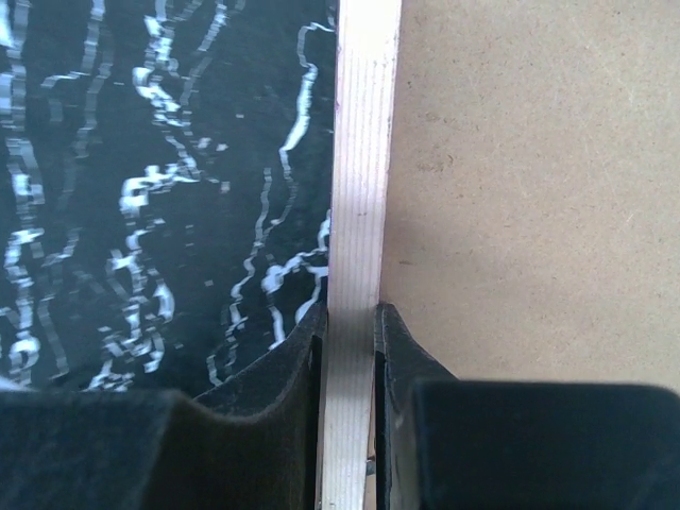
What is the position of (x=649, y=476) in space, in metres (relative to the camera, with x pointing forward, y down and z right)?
(0.028, 0.015, 0.020)

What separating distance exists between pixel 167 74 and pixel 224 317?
0.155m

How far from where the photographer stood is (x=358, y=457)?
0.548 feet

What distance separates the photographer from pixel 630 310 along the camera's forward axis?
162 mm

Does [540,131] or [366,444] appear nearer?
[540,131]

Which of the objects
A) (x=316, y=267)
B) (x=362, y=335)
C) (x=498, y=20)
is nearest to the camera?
(x=498, y=20)

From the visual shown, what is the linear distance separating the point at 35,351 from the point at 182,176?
8.63 inches

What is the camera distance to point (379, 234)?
0.140 m

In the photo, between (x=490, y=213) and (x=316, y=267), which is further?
(x=316, y=267)

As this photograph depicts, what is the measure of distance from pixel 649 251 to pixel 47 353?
0.425m

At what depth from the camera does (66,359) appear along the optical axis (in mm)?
384

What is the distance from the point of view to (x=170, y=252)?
0.317m

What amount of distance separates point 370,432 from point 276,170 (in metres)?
0.163

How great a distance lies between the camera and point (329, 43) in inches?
9.46

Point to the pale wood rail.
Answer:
(360, 159)

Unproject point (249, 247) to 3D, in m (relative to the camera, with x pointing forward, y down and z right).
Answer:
(0.296, -0.005, -0.057)

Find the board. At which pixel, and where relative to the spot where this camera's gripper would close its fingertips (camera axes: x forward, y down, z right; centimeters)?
(616, 213), offset (-0.1, -3.3, 8.9)

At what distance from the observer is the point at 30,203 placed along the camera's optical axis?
1.113 feet

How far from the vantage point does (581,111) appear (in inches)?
5.35
